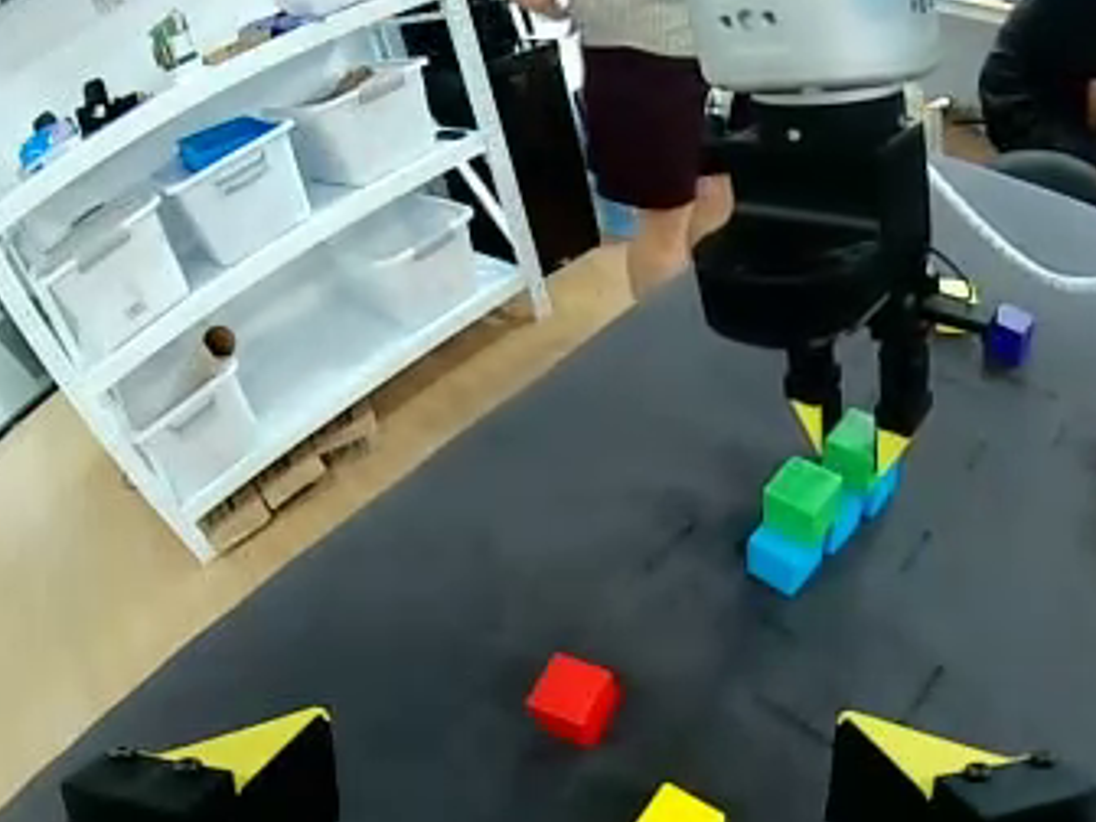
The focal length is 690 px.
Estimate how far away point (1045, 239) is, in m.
0.532
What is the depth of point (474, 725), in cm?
33.4
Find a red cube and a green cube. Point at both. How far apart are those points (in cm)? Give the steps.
Red cube: pixel (572, 699), depth ≈ 30.3 cm
Green cube: pixel (804, 490), depth ≈ 32.3 cm
Difference in the image plane ≈ 14.8 cm
Depth difference = 32.3 − 30.3 = 2.0 cm
Straight-line distance = √(difference in the image plane² + depth difference²) = √(14.8² + 2.0²) = 14.9 cm
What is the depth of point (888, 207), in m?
0.221
